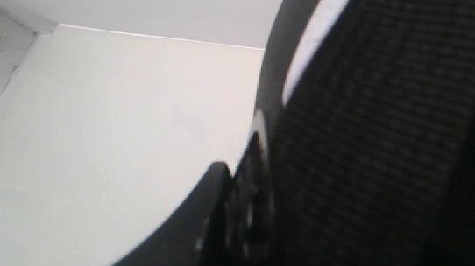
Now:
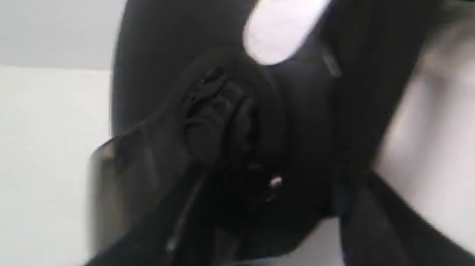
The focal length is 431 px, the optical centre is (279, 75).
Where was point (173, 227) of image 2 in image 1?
on the gripper
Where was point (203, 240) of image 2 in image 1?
on the gripper
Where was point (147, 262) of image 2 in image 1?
on the gripper
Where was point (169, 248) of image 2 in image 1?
on the gripper
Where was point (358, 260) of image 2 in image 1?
on the gripper
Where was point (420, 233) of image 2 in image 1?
on the gripper
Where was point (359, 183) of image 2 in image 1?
on the gripper
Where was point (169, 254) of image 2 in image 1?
on the gripper
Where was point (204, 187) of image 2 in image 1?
on the gripper
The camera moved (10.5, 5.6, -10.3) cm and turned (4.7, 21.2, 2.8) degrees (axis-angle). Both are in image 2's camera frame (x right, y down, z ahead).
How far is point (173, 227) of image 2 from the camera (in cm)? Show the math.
Match in image 1: it moves with the camera, so can't triangulate
Depth by eye: about 8.2 cm
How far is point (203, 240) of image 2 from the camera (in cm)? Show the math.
Match in image 1: it moves with the camera, so can't triangulate
Depth by eye: about 9.8 cm
